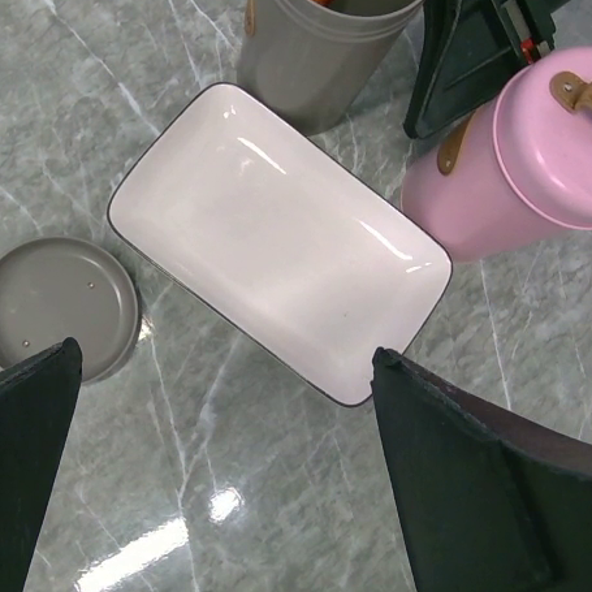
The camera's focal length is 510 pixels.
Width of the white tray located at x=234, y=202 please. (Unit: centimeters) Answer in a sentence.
The true width of the white tray located at x=234, y=202 is 15.1 centimeters.
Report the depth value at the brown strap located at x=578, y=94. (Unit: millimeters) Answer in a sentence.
The brown strap located at x=578, y=94 appears at a camera distance of 279 millimeters.
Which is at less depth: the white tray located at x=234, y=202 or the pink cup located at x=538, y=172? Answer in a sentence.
In this photo, of the white tray located at x=234, y=202 and the pink cup located at x=538, y=172, the one closer to the camera is the pink cup.
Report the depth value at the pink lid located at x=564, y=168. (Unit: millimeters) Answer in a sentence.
Looking through the camera, the pink lid located at x=564, y=168 is about 278 millimeters away.
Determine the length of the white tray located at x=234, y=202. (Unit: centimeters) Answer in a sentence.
The longest measurement of the white tray located at x=234, y=202 is around 25.1 centimeters.
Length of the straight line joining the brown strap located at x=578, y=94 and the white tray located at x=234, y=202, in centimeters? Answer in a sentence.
The segment joining the brown strap located at x=578, y=94 and the white tray located at x=234, y=202 has a length of 23.5 centimeters.
